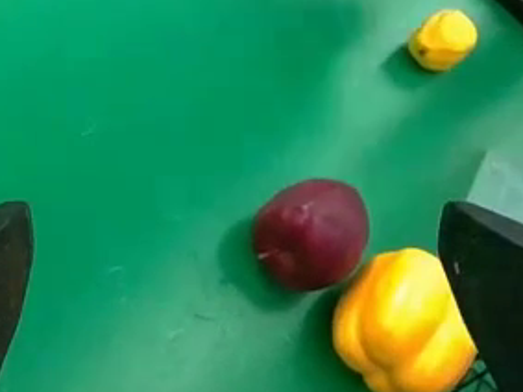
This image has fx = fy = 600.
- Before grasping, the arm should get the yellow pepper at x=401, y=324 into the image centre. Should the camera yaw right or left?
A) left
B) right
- B
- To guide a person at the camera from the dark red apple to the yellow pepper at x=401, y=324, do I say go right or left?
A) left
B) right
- B
